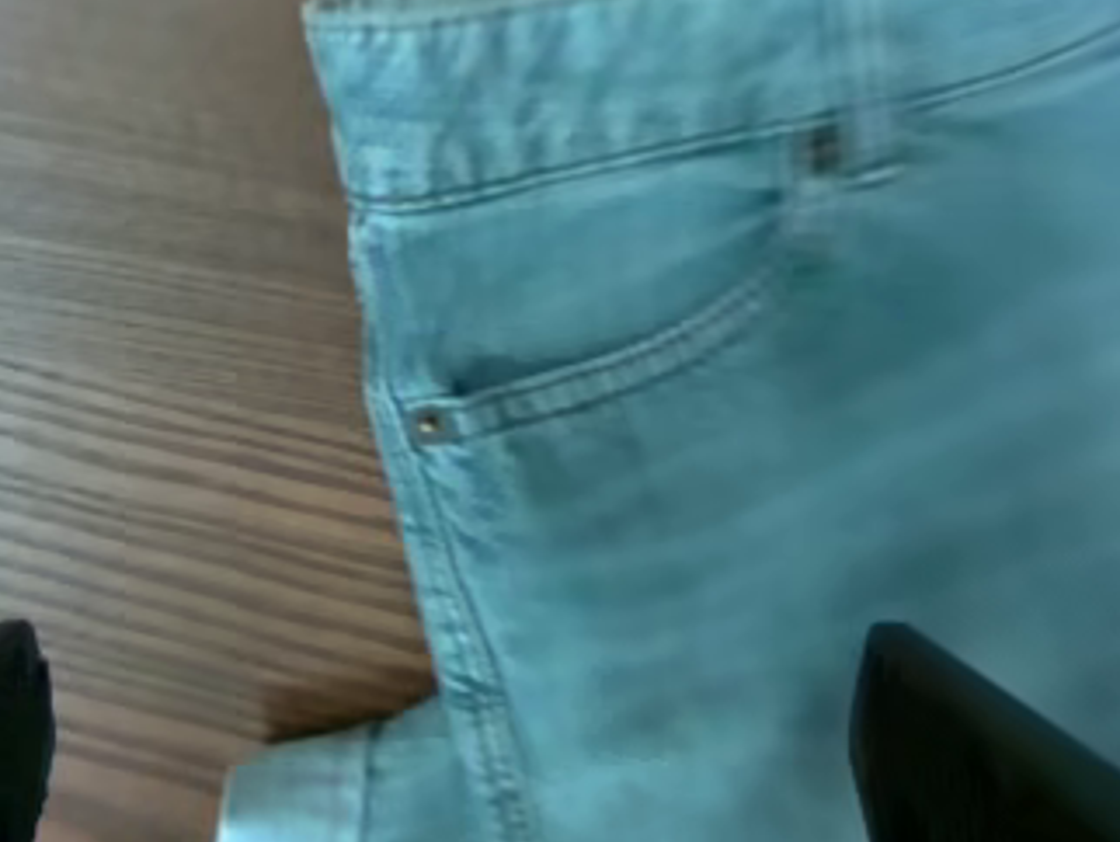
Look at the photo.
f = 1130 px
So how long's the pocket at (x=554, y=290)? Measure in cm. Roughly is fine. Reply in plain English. The span of the pocket at (x=554, y=290) along its longest direction is 10 centimeters.
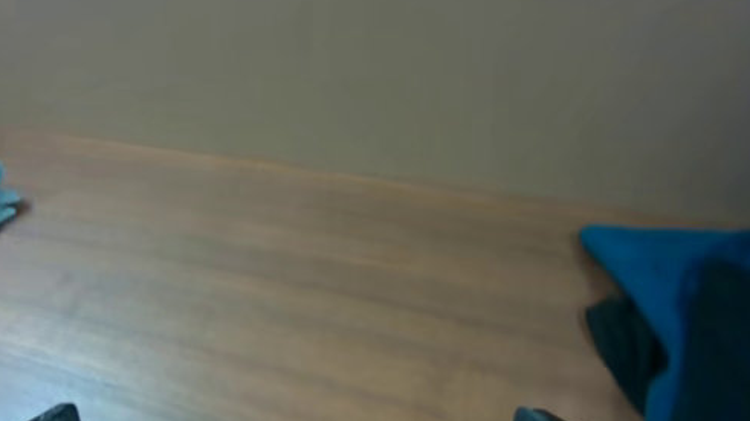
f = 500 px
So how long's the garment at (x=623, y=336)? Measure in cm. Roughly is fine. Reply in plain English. The span of the garment at (x=623, y=336) along its longest direction is 8 centimeters.
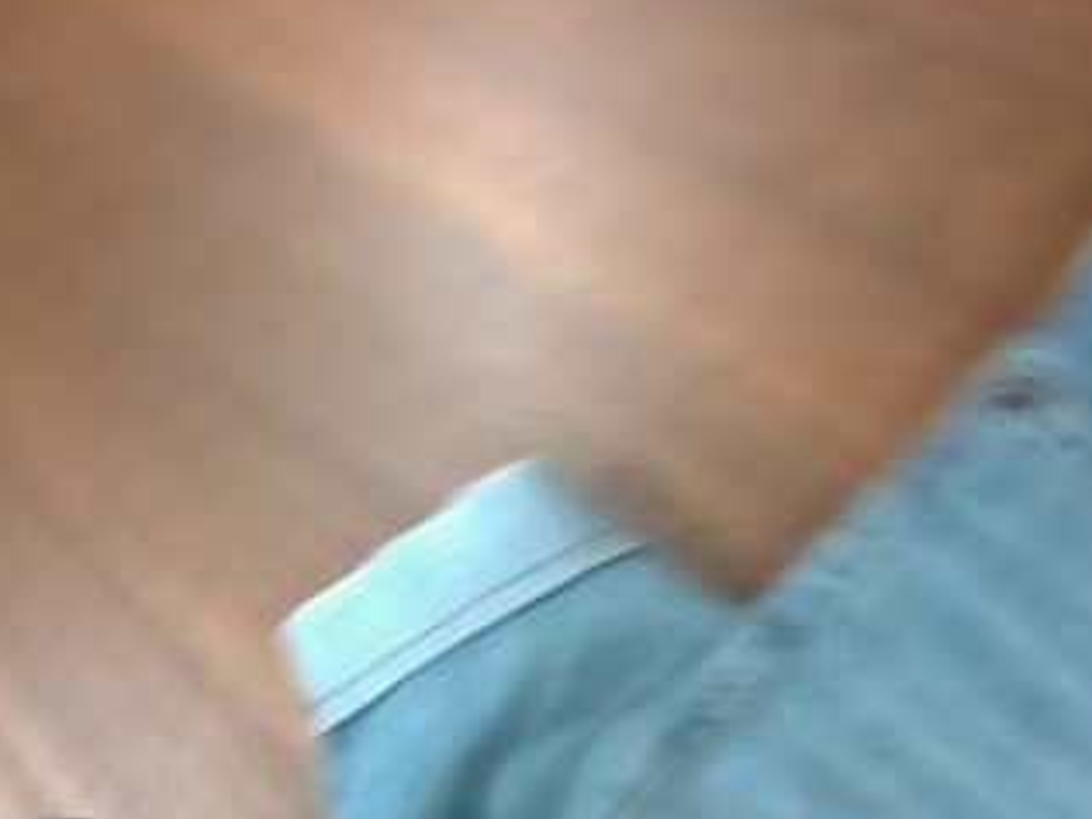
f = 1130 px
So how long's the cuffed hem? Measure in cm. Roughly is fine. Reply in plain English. The span of the cuffed hem along its longest direction is 9 centimeters.
